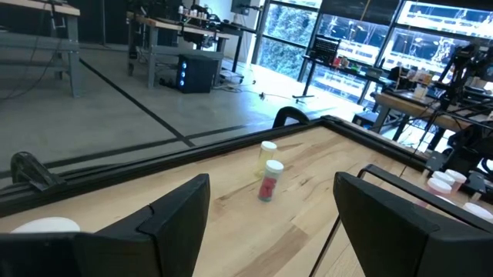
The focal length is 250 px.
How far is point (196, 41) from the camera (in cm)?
329.8
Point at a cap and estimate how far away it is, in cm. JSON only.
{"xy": [274, 166], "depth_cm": 36.9}
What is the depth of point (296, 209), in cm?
38.5
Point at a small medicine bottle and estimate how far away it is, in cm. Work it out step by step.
Position in the image: (267, 146)
Opposite edges: (261, 176), (270, 141)
Span in the image = sqrt((270 - 261)**2 + (176 - 141)**2) = 36 px
Actual span ~ 6.4 cm
Distance = focal length * actual span / span in the image = 250 * 6.4 / 36 = 44.4 cm
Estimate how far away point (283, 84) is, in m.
4.364
